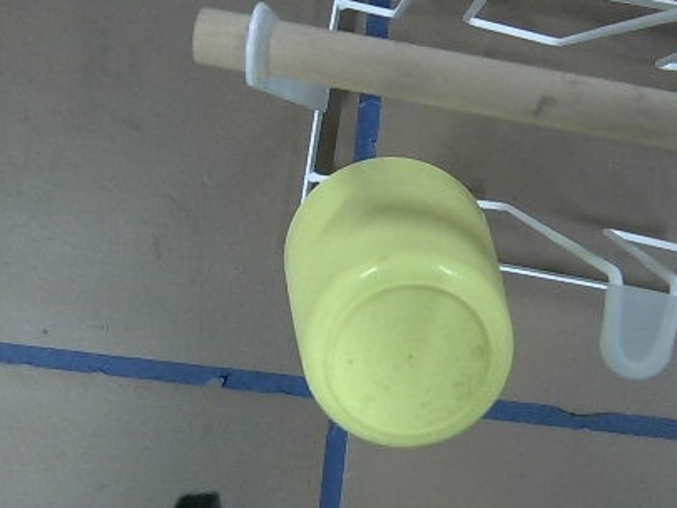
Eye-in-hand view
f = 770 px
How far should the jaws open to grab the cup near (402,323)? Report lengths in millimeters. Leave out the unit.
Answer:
58
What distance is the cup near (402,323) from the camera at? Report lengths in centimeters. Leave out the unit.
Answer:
20
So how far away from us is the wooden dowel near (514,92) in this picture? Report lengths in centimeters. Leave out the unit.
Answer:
18
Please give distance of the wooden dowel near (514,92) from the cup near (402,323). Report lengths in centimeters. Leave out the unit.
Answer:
7
